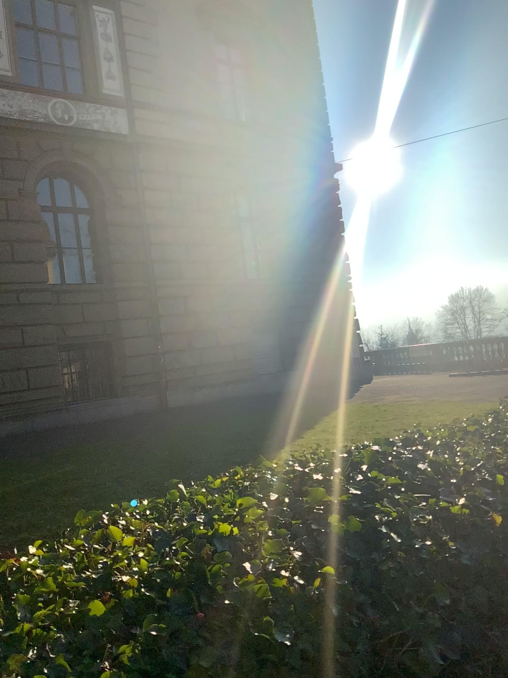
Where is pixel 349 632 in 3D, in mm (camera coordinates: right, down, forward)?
(201, 628, 1170)

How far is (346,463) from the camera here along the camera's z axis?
194 cm

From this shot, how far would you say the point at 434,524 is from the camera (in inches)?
58.3

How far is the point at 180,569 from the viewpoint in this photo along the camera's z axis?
1211mm

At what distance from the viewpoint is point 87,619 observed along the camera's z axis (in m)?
1.03

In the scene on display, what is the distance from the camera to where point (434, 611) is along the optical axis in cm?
122

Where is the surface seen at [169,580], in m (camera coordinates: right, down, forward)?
(-0.17, 0.52, 1.17)

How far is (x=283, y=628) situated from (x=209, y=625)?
149 millimetres

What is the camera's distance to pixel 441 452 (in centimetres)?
200

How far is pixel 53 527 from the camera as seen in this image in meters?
3.85

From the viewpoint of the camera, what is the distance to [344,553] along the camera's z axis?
136 centimetres

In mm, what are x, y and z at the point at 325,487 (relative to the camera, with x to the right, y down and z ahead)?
(221, 473, 1703)

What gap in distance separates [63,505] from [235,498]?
10.2 ft

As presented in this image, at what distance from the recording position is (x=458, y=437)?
2143mm

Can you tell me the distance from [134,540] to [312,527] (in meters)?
0.45
